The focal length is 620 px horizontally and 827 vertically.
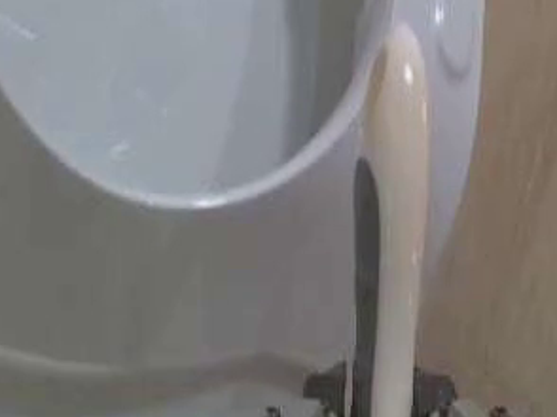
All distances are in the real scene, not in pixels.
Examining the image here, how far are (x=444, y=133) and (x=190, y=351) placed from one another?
15.9 centimetres

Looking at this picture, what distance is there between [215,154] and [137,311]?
9.3 cm

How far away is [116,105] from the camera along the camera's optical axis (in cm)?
32.1

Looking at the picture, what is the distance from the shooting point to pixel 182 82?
343 mm

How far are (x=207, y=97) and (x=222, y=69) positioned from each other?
0.053 feet

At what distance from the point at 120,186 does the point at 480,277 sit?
0.525 metres

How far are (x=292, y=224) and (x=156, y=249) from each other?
0.211 feet

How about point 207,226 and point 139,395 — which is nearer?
point 207,226

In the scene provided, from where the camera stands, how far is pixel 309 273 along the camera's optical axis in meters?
0.314

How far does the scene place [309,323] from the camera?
12.93 inches

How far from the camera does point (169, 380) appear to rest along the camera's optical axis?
310mm

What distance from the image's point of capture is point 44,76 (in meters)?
0.303

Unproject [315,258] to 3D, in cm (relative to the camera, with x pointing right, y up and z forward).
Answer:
(2.0, -1.9, 31.3)

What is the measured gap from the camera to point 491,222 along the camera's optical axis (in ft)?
2.254

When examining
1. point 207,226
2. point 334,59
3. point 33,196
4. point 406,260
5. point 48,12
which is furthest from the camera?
point 334,59

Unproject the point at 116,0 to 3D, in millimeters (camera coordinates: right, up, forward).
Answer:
(-81, 79, 326)

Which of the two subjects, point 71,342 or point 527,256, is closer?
point 71,342

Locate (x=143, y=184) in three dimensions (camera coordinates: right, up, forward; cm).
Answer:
(-6.7, 0.9, 32.3)

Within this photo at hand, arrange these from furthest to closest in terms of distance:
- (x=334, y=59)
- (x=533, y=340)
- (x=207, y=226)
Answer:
(x=533, y=340)
(x=334, y=59)
(x=207, y=226)

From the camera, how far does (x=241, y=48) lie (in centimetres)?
36.4

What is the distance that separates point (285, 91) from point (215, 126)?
5.1 centimetres

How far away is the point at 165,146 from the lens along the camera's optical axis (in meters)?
0.334

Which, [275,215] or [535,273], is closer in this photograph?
[275,215]
